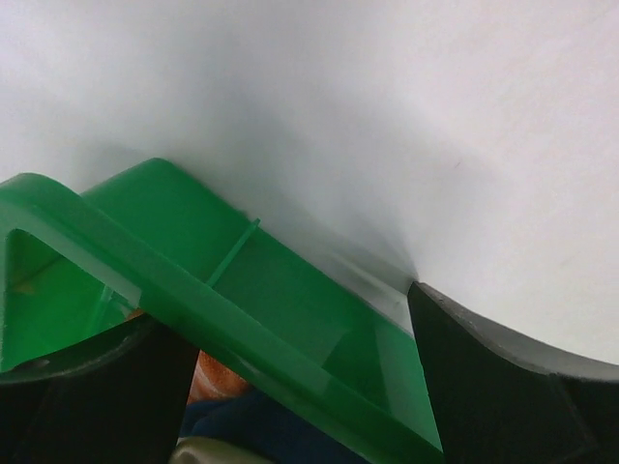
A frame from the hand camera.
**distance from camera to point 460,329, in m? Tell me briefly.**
0.095 meters or so.

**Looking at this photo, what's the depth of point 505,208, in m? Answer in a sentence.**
The camera is 0.120 meters from point 505,208.

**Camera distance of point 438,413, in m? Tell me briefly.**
0.114 meters from the camera.

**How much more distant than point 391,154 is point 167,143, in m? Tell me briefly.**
0.021 meters more distance.

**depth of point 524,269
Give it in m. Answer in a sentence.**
The depth is 0.131 meters.

